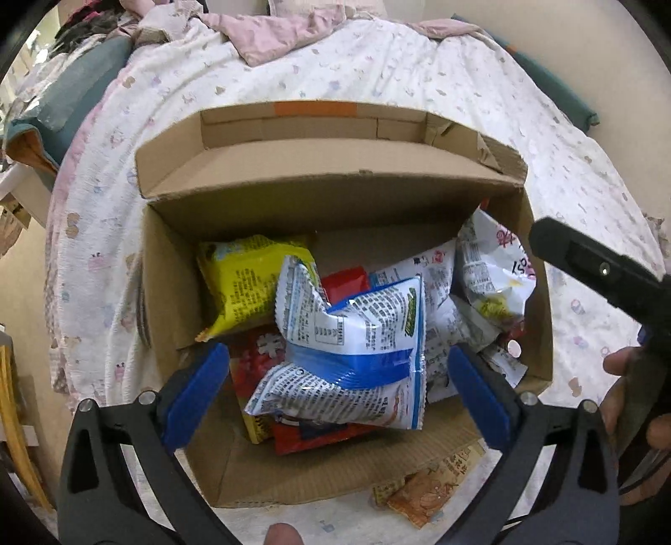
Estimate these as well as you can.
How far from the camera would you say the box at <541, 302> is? About 17.2cm
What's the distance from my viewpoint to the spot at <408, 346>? About 14.2cm
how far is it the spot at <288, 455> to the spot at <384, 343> About 12.0cm
